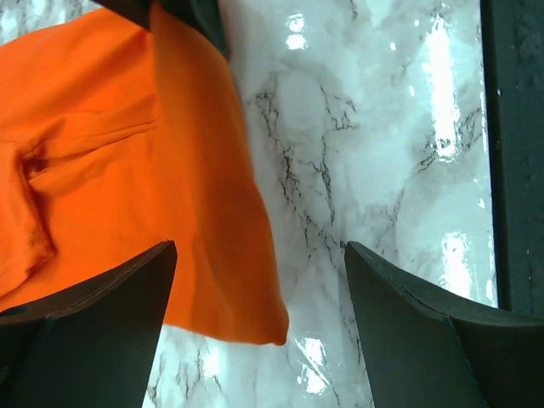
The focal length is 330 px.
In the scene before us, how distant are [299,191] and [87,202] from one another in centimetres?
13.7

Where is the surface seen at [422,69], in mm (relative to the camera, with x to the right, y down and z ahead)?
(76, -71, 170)

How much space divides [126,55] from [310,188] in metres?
0.144

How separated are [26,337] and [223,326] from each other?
0.417ft

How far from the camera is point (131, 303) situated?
4.08 inches

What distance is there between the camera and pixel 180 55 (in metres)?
0.135

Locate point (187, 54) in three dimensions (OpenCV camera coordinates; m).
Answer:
(-0.036, -0.063, 0.136)

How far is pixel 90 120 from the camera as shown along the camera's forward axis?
8.20 inches

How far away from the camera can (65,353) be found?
7.2cm

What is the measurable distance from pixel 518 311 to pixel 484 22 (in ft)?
0.460

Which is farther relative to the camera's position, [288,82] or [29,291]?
[29,291]

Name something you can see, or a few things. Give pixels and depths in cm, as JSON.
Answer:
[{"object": "marble table", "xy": [365, 170], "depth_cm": 17.5}]

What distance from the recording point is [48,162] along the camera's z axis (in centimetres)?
22.0

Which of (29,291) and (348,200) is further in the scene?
(29,291)

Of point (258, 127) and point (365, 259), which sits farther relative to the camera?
point (258, 127)

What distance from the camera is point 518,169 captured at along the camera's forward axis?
15.5 centimetres

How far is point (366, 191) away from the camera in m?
0.174

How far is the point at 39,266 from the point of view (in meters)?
0.220
